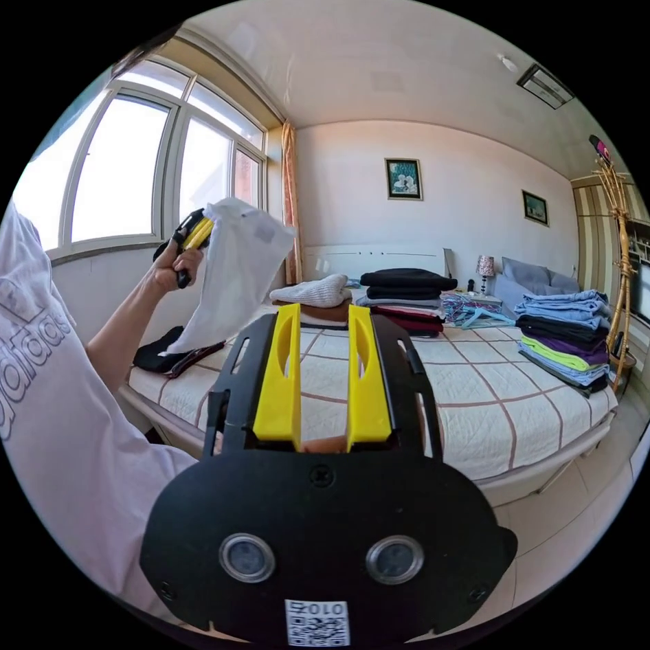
**Along the viewing direction, how far away is the spot at (x=367, y=427)?**
Around 0.06 m

**camera to the spot at (x=340, y=200) distance pls**
Around 2.15 m

**From the camera, how far is the spot at (x=484, y=380)?**
Around 0.39 m

**Could you work out the distance between the spot at (x=430, y=248) and the spot at (x=367, y=427)?**
Around 2.52 m

**Which is at a greater distance from the camera, the spot at (x=251, y=493) or the spot at (x=314, y=189)?**
The spot at (x=314, y=189)

**Checking: how far is the spot at (x=430, y=248) from my camera right now?**
Around 2.02 m

**Checking: how far is the spot at (x=451, y=178) from my camera right now?**
Around 1.69 m

